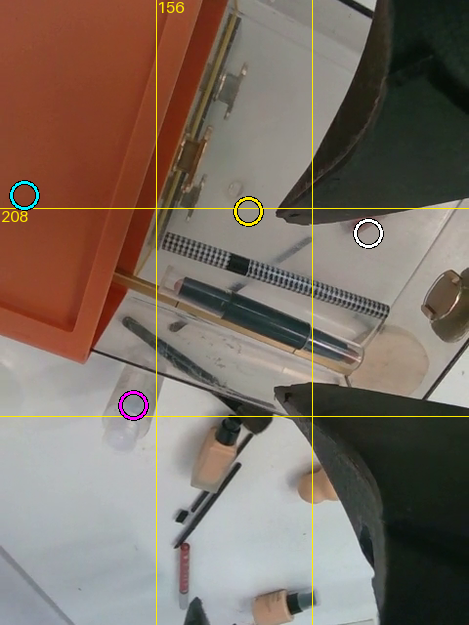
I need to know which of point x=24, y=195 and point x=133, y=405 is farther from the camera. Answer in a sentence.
Point x=133, y=405, it's more distant.
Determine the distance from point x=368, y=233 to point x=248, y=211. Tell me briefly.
About 11 centimeters.
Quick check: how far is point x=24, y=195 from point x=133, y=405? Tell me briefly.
Somewhere around 24 centimeters.
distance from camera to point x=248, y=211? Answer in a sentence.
I'd estimate 36 centimeters.
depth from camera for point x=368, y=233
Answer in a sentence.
I'd say 37 centimeters.
